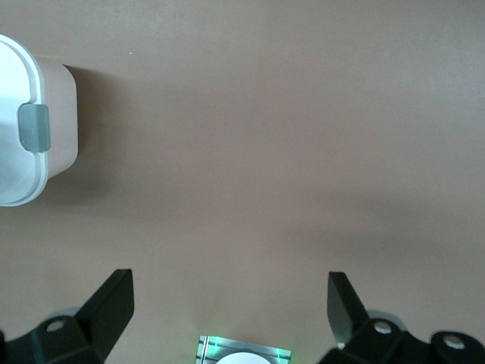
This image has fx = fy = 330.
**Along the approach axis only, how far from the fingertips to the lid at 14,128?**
Approx. 289 millimetres.

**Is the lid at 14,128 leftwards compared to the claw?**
Yep

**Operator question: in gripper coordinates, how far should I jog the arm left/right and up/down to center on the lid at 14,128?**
Left: 309 millimetres; up: 70 millimetres.

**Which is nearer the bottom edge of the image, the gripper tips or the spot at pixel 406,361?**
The spot at pixel 406,361.

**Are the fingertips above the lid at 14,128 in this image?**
Nope.

